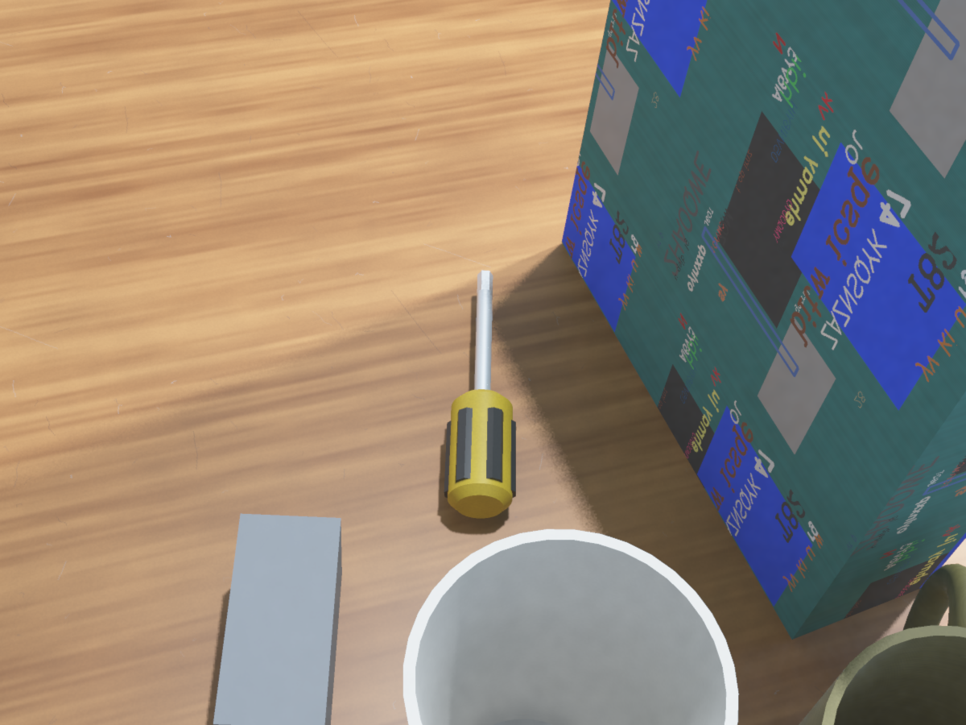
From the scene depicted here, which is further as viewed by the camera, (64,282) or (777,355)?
(64,282)

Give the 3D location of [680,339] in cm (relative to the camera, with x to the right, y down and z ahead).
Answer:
(7.0, -0.8, 45.7)

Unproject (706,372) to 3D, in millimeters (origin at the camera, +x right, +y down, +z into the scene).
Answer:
(78, 4, 445)

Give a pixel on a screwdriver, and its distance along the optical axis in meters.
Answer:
(481, 431), 0.453 meters

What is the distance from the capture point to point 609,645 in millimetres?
369

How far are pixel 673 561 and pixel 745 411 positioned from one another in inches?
2.56

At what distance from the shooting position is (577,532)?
340 mm

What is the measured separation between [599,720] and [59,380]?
0.235 m

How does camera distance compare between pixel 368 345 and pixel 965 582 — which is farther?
pixel 368 345

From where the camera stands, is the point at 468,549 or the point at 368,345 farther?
the point at 368,345

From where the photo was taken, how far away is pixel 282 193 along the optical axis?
1.773 feet

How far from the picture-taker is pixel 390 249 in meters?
0.528

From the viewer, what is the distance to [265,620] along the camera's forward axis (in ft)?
1.271

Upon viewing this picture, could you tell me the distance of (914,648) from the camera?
364 mm

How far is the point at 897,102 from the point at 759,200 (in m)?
0.075

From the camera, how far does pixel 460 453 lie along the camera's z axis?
449 mm

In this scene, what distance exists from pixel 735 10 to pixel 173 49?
0.310m

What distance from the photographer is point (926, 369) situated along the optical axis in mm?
328
